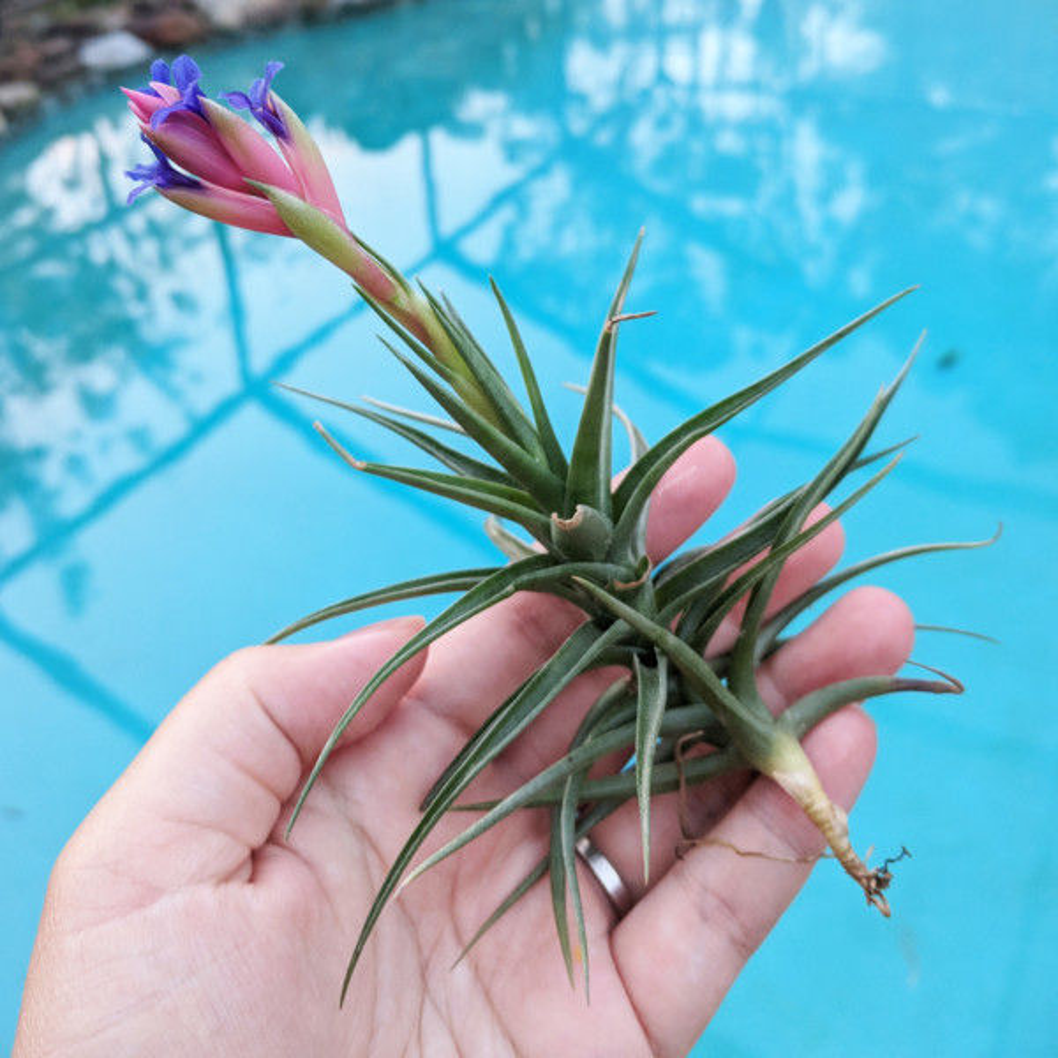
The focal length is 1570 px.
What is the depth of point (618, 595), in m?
0.253
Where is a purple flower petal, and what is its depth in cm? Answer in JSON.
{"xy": [261, 101], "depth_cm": 21.9}
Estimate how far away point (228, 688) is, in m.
0.261
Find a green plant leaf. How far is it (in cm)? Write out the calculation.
Pixel: (484, 757)
Edge pixels: (342, 997), (586, 626)
Size in pixels = sqrt((586 - 342)^2 + (997 - 626)^2) = 444 px
Physical size: about 6.9 cm
Distance = focal length * physical size / size in pixels = 1570 * 6.9 / 444 = 24.4 cm
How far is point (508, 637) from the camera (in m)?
0.288
